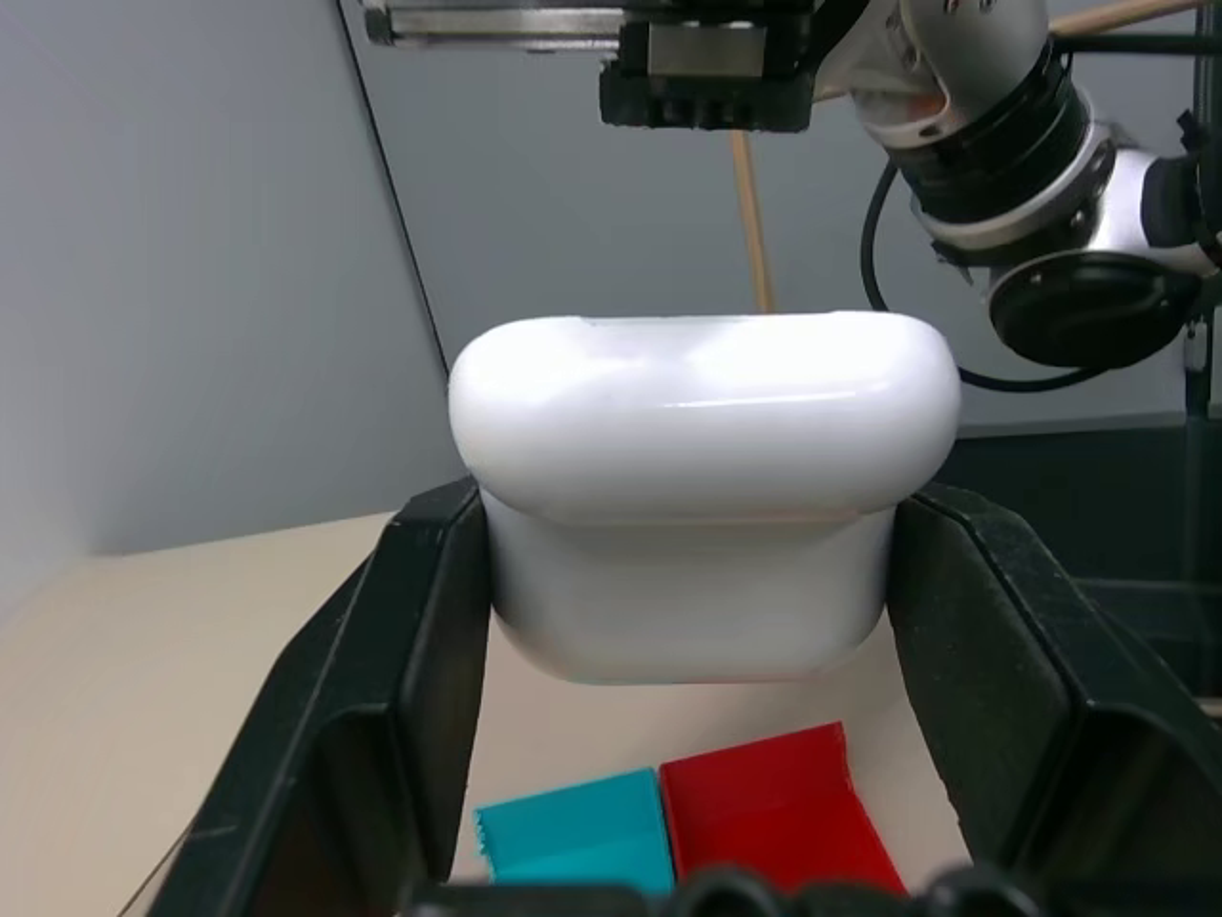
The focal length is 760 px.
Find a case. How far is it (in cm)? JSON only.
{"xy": [703, 495], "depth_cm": 7.4}
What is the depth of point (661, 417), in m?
0.07
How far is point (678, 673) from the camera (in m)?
0.09
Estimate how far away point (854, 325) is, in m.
0.07
